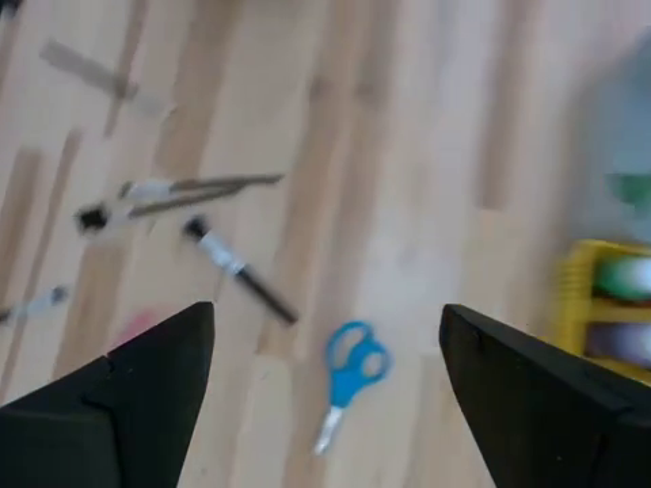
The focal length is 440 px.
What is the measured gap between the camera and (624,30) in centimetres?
48.4

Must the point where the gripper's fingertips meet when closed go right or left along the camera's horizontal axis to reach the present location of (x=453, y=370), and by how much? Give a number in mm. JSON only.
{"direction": "right", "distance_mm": 28}

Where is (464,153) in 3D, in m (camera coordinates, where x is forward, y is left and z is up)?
(0.447, -0.136, 0.089)

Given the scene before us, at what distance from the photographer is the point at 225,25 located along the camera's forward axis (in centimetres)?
43.7

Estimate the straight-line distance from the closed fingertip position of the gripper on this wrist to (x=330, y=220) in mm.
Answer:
316

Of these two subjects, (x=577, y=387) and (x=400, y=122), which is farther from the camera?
(x=400, y=122)

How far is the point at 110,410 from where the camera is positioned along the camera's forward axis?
5.6 cm

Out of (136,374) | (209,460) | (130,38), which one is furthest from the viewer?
(130,38)

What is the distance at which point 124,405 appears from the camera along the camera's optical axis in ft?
0.194

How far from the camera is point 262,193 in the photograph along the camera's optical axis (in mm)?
419

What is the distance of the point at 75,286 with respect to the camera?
38.8 cm

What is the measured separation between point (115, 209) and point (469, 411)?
387 mm

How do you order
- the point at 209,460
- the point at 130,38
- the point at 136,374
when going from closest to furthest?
the point at 136,374 → the point at 209,460 → the point at 130,38

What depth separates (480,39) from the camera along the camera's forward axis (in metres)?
0.465

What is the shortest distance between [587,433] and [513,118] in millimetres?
448

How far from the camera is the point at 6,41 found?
408 millimetres

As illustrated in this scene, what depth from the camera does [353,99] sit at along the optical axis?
442mm

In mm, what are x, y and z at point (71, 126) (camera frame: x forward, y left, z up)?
(406, 247, 114)

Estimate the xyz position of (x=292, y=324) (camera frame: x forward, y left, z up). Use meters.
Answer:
(0.406, 0.031, -0.074)

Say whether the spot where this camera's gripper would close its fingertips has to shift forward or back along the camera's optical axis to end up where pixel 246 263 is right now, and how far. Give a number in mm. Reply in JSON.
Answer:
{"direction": "forward", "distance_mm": 299}

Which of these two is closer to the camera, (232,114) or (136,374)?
(136,374)

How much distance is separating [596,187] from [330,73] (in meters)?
0.267

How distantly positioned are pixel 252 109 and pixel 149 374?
1.297ft

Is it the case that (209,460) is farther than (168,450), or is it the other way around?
(209,460)

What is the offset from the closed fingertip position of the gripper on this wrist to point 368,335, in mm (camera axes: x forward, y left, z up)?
(301, -37, -65)

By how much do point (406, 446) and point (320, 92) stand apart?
1.131ft

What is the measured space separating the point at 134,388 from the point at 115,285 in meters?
0.370
